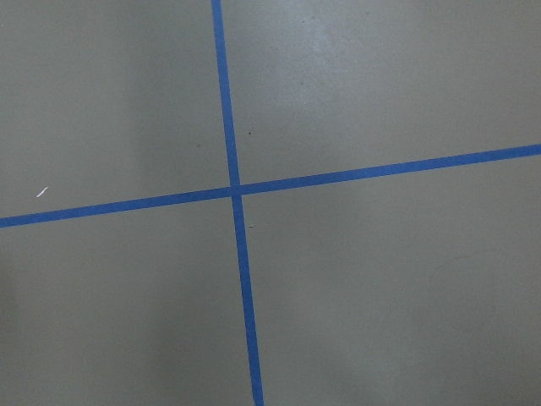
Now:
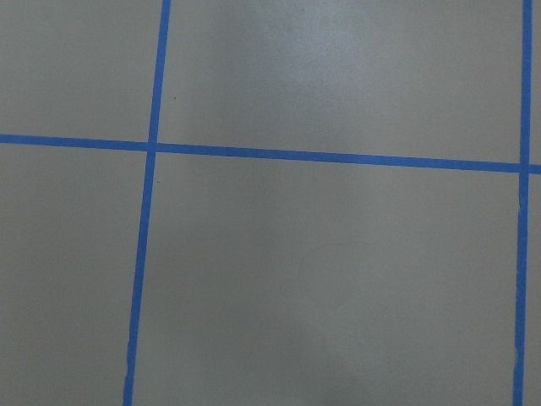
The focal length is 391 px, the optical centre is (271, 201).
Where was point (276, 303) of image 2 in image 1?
[410, 334]
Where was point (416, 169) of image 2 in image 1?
[529, 158]
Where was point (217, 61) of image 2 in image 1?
[287, 85]
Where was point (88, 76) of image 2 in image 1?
[151, 129]
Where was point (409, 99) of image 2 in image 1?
[503, 85]
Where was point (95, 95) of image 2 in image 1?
[163, 147]
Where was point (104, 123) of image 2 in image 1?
[179, 175]
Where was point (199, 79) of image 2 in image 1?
[272, 109]
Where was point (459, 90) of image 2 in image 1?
out of view
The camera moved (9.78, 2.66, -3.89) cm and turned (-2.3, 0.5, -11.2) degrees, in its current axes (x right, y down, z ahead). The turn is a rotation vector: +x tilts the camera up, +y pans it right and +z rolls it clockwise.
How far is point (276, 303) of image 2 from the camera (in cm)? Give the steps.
Match in image 1: (410, 334)
Lens distortion: small
With the camera's turn undone = (410, 334) rotated by (2.3, -0.5, 11.2) degrees = (378, 340)
Shift in x = 378 - 276 = 102 px
Pixels from centre = 378 - 271 = 107 px
Depth = (focal length * move right - pixels from centre * move ahead) / shift = (391 * 9.78 - 107 * (-3.89)) / 102 = (3823.98 - (-416.23)) / 102 = 4240.21 / 102 = 41.6 cm
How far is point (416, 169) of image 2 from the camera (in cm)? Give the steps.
Match in image 1: (529, 158)
Lens distortion: small
With the camera's turn undone = (529, 158) rotated by (2.3, -0.5, 11.2) degrees = (530, 193)
Shift in x = 530 - 416 = 114 px
Pixels from centre = 530 - 271 = 259 px
Depth = (focal length * move right - pixels from centre * move ahead) / shift = (391 * 9.78 - 259 * (-3.89)) / 114 = (3823.98 - (-1007.51)) / 114 = 4831.49 / 114 = 42.4 cm
